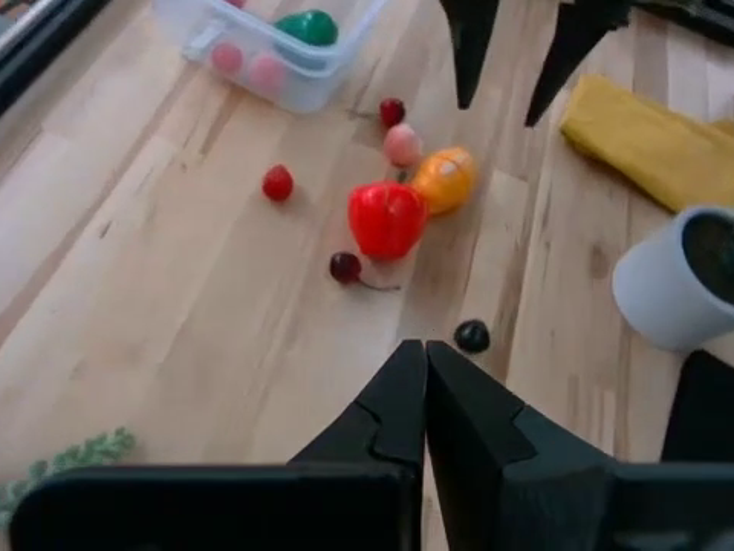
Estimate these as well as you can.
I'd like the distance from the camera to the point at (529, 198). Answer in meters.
0.433 meters
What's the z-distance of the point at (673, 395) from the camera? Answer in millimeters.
375 millimeters
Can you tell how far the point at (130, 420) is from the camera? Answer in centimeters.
29.6 centimeters
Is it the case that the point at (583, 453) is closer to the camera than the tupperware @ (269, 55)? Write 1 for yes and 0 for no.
1
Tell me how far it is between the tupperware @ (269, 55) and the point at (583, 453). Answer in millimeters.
361 millimeters
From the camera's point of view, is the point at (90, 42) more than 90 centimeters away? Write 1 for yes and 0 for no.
0
